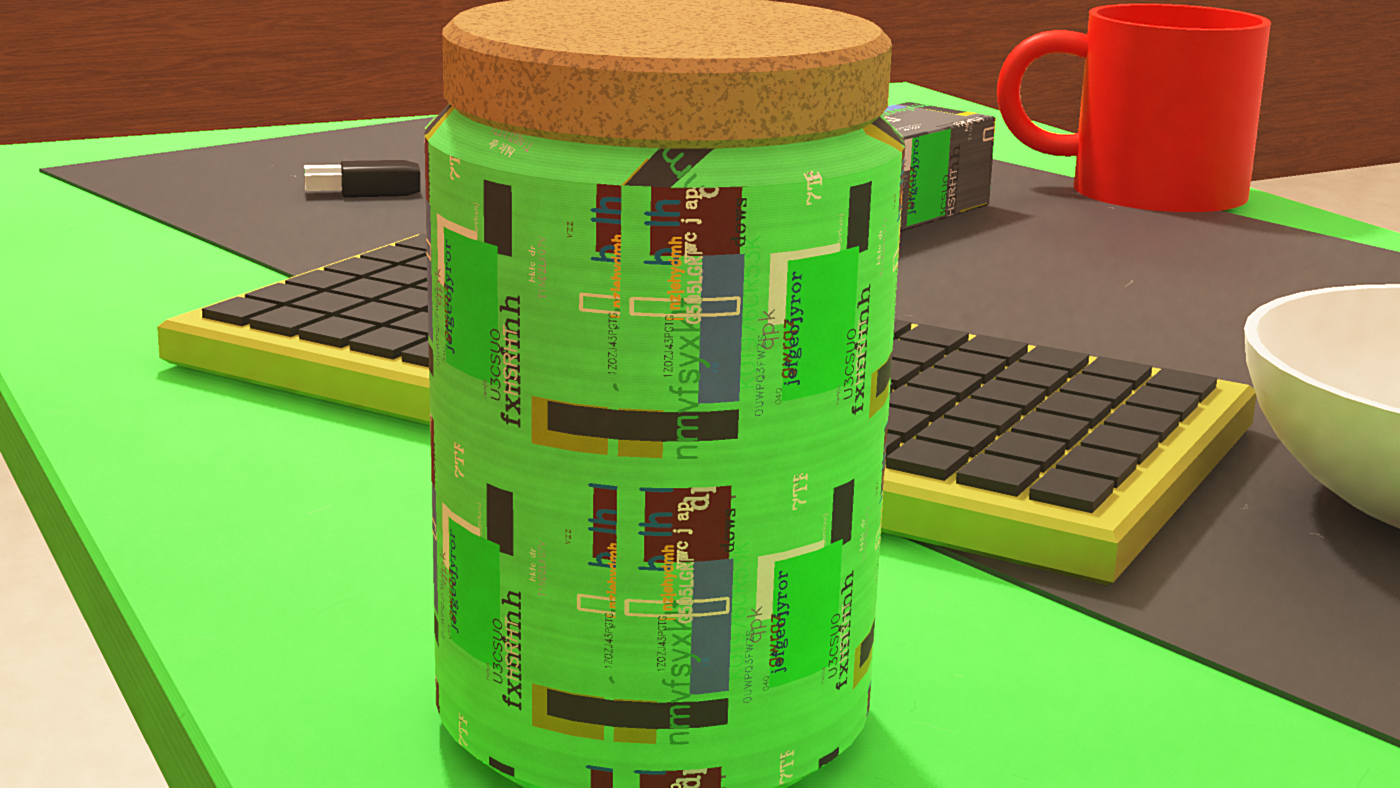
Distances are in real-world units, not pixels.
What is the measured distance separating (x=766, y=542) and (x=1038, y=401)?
213 mm

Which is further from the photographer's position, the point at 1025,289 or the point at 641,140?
the point at 1025,289

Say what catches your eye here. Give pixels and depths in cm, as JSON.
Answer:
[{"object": "plug", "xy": [365, 178], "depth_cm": 79.5}]

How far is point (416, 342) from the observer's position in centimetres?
56.4

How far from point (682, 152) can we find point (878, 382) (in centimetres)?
6.3

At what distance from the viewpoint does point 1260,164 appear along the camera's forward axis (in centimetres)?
415.9

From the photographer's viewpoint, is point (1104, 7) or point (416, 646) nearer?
point (416, 646)

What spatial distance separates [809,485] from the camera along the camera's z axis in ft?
1.116

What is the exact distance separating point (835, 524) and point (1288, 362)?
23.2 cm

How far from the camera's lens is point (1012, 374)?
1.801ft

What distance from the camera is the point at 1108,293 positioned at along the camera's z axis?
0.693 meters

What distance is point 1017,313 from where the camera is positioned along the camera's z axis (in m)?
0.666

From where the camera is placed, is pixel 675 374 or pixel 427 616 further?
pixel 427 616

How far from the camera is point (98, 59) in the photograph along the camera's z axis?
2840 mm

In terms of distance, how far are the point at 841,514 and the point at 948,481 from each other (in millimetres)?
134

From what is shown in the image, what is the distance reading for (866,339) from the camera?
0.342m

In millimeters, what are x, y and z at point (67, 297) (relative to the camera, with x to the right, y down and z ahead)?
(-216, -33, 659)

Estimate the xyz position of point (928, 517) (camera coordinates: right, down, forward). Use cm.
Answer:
(5.6, 3.0, 47.2)
